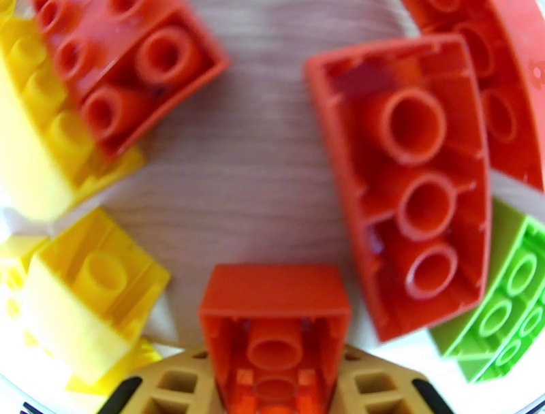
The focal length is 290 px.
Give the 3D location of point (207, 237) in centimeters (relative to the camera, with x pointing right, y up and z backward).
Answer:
(-1.8, -0.7, -7.6)

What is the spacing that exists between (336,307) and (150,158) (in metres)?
0.057

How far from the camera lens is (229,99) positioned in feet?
0.208

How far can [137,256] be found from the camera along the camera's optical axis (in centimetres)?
7.5

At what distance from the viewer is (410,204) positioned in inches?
2.26

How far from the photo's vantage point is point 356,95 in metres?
0.059

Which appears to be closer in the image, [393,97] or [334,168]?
[393,97]

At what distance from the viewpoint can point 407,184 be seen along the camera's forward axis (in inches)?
1.92

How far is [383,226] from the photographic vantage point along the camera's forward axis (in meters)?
0.067

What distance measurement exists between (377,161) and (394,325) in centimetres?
4.0

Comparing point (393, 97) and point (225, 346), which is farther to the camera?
point (225, 346)

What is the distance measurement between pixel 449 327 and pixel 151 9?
0.107 m

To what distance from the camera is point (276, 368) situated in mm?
61

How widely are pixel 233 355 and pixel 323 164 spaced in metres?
0.055

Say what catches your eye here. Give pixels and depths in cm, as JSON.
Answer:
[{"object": "red lego", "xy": [274, 299], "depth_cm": 6.1}]

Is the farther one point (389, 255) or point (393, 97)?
point (389, 255)

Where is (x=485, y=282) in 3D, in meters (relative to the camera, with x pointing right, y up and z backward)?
(0.053, -0.017, -0.055)

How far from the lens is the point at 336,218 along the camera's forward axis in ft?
0.242
